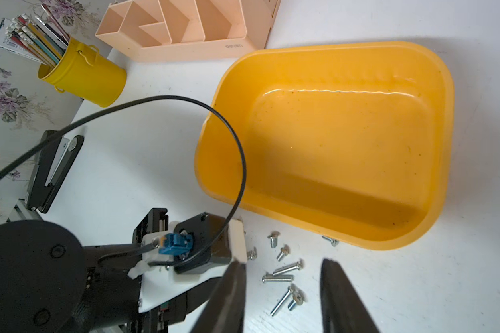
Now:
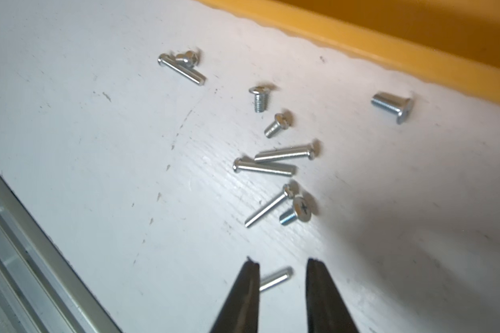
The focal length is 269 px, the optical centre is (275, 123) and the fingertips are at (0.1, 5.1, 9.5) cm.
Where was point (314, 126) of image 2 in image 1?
[299, 251]
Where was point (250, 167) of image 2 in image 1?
[270, 279]
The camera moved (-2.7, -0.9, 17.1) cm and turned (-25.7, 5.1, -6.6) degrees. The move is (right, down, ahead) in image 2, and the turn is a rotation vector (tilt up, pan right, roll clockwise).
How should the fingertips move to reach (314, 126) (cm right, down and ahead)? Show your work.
Same point in image 1: (299, 251)
Lens distortion: small
Corrected for the turn = (299, 251) rotated by (25.7, -5.1, 6.6) degrees = (267, 122)
Parallax in x = 267 - 314 = -47 px
Pixels from centre = 267 - 275 = -8 px
Depth = (focal length * move right - pixels from centre * move ahead) / parallax = (269 * (-2.7) - (-8) * 17.1) / (-47) = (-726.3 - (-136.8)) / (-47) = -589.5 / (-47) = 12.5 cm
Right of the camera = (x - centre x) * depth / focal length = (314 - 275) * 12.5 / 269 = 1.8 cm
Down from the camera = (y - centre y) * depth / focal length = (126 - 123) * 12.5 / 269 = 0.1 cm
Offset = (right, down, depth) - fingertips = (1.8, 0.1, 12.5) - (0.1, 5.1, 9.5) = (1.7, -5.0, 3.0) cm
If I closed now, would that point be between the fingertips? no
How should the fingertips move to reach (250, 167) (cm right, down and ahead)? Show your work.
Same point in image 1: (270, 279)
Lens distortion: small, but non-square pixels can throw off triangulation
Estimated depth ≈ 14.2 cm
Right of the camera = (x - centre x) * depth / focal length = (250 - 275) * 14.2 / 269 = -1.3 cm
Down from the camera = (y - centre y) * depth / focal length = (167 - 123) * 14.2 / 269 = 2.3 cm
Offset = (right, down, depth) - fingertips = (-1.3, 2.3, 14.2) - (0.1, 5.1, 9.5) = (-1.4, -2.8, 4.7) cm
If I closed now, would that point be between the fingertips? no
